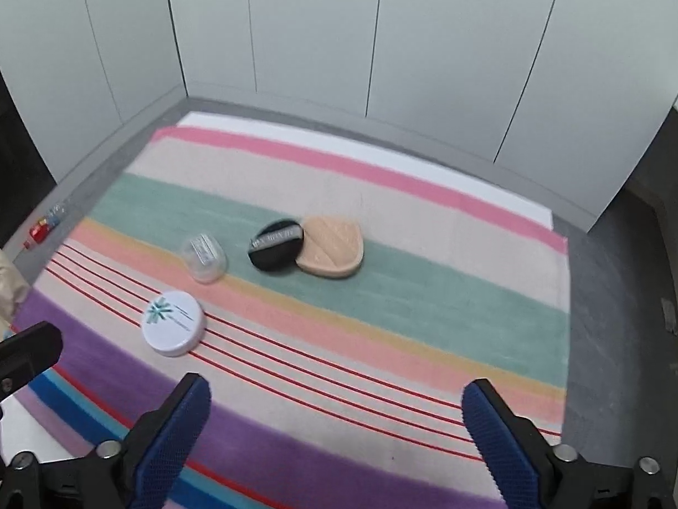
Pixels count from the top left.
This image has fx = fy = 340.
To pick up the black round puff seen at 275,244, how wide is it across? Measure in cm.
Approximately 5.4 cm.

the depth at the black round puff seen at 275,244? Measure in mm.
293 mm, roughly.

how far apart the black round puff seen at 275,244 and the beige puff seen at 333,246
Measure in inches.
Looks like 2.0 in.

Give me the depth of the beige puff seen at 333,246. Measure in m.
It's about 0.300 m away.

